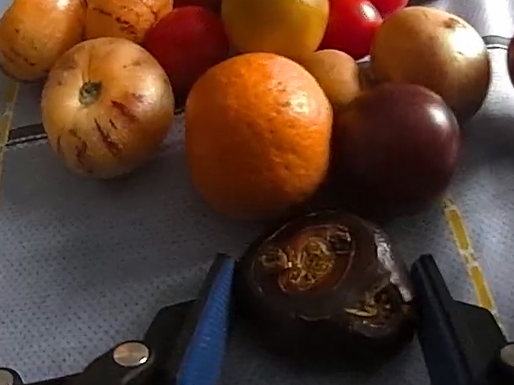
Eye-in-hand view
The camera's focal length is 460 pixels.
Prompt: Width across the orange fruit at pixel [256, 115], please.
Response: Roughly 38 mm.

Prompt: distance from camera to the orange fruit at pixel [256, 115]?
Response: 113 mm, roughly.

